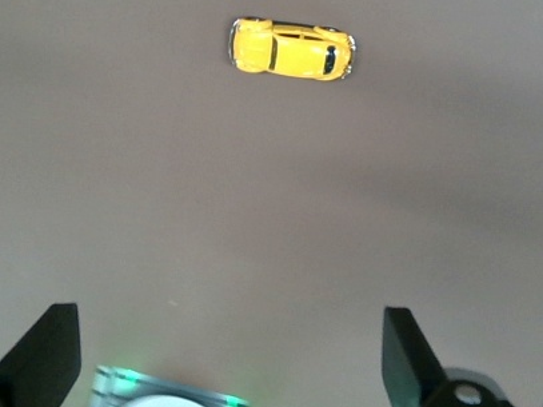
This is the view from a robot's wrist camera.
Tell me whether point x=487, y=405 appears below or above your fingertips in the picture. below
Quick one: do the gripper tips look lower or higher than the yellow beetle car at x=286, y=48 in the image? lower
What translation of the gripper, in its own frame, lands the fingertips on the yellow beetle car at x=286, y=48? 2.7 cm right; 9.6 cm up; 29.3 cm forward
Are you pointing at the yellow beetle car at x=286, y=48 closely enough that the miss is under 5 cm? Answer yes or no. no
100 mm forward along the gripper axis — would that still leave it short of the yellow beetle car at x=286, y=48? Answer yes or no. yes
